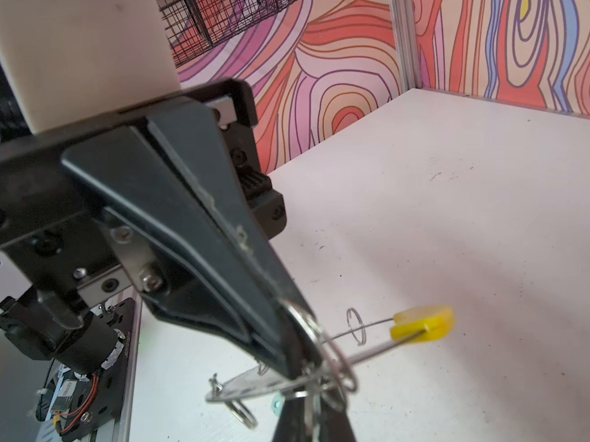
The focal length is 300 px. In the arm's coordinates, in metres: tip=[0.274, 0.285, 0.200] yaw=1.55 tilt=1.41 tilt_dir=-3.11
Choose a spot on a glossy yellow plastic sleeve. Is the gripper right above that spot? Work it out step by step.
Glossy yellow plastic sleeve: at (432, 318)
Going straight down, the gripper lands at: (302, 398)
Error right in the image: about 0.045 m
Error up in the image: about 0.012 m
Image right, in the arm's axes = (cos(yaw), sin(yaw)) = (cos(1.55), sin(1.55)) = (0.021, 1.000)
Image up, in the arm's axes = (-sin(yaw), cos(yaw)) = (-1.000, 0.021)
Move = error right * image right + error up * image up = 0.045 * (0.021, 1.000) + 0.012 * (-1.000, 0.021) = (-0.011, 0.045) m
Target = tip + move = (0.274, 0.285) + (-0.011, 0.045) = (0.263, 0.330) m
Distance to move = sqrt((-0.011)^2 + 0.045^2) = 0.046 m
Lined up (within 0.02 m)? 0.046 >= 0.02, so no
